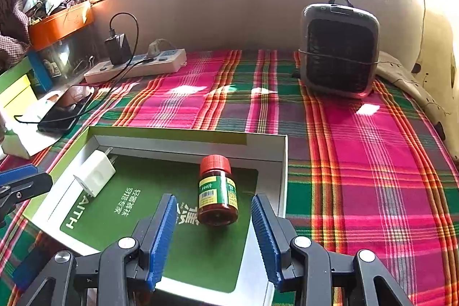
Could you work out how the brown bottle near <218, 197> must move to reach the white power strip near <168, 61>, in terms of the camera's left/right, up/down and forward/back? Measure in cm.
left 9.1, then up 20.3, then forward 25.5
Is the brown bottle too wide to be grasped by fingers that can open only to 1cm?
yes
